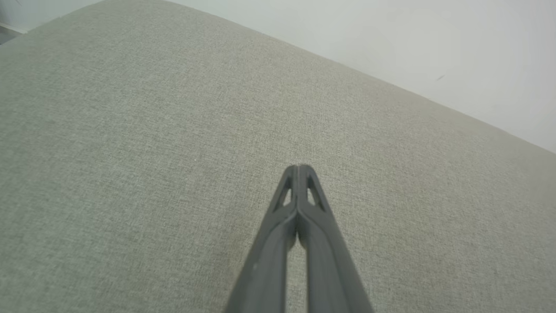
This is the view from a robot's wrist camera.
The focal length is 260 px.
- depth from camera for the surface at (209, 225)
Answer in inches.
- Approximately 6.7 inches
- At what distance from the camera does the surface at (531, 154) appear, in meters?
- Approximately 0.406 meters
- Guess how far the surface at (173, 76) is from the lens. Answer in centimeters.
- Approximately 25.2 centimeters
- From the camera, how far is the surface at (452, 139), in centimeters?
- Approximately 33.0 centimeters
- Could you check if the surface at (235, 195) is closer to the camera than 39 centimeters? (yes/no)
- Yes
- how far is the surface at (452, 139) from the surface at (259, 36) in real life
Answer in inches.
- Approximately 12.4 inches
